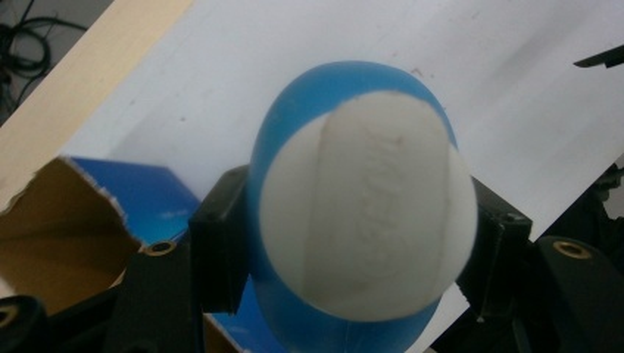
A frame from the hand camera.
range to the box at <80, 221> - 337 mm
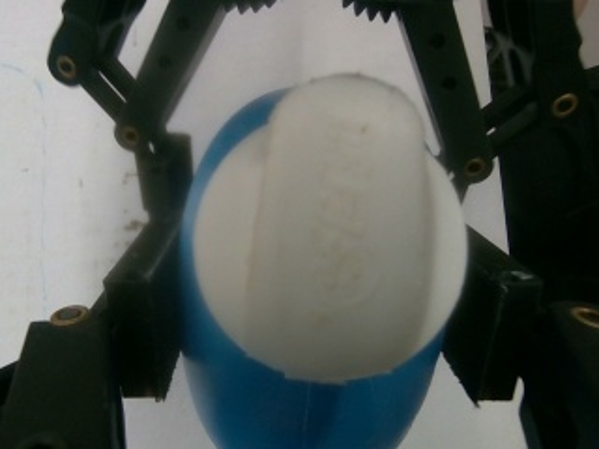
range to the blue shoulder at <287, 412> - 76 mm
